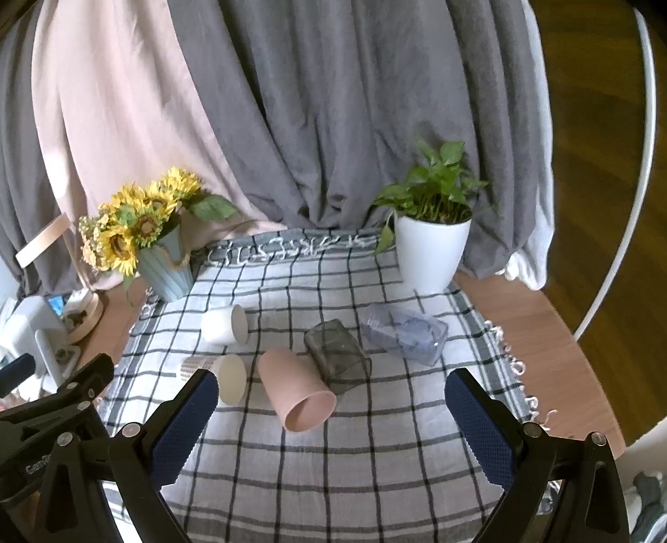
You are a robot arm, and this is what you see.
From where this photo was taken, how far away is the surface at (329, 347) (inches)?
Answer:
16.4 inches
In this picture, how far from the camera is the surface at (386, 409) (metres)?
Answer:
0.332 metres
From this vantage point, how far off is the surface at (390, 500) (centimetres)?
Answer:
22.9 centimetres
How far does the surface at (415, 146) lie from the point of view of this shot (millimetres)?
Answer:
498 millimetres
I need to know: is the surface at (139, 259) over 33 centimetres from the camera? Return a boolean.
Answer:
true
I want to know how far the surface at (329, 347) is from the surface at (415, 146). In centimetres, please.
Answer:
41.4 centimetres
